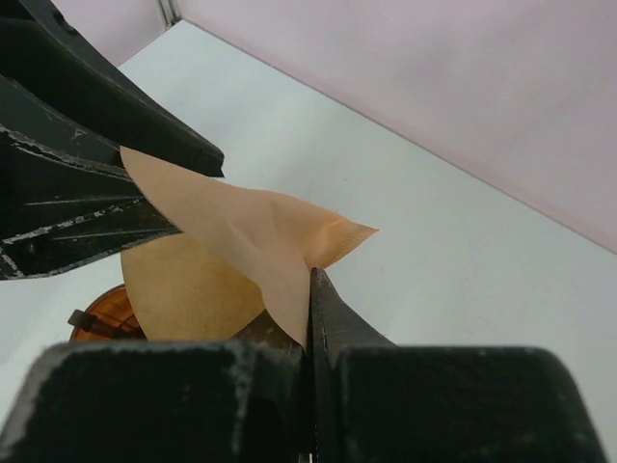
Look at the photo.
**Question:** Estimate the camera's range to the dripper @ (102, 316).
Options: 326mm | 198mm | 120mm
**Answer:** 326mm

**Question:** Which is the more distant of the pale worktop @ (463, 241) and the coffee filter @ (241, 231)?
Options: the pale worktop | the coffee filter
**Answer:** the pale worktop

**Question:** Does the spot at (149, 50) or the spot at (161, 200) sit farther from the camera?
Options: the spot at (161, 200) | the spot at (149, 50)
**Answer:** the spot at (149, 50)

**Question:** How far from the camera would you say the spot at (468, 141) is?
Options: 255mm | 591mm | 388mm
**Answer:** 591mm

**Question:** please estimate depth for the spot at (550, 449)
Options: 29mm | 13mm
**Answer:** 29mm

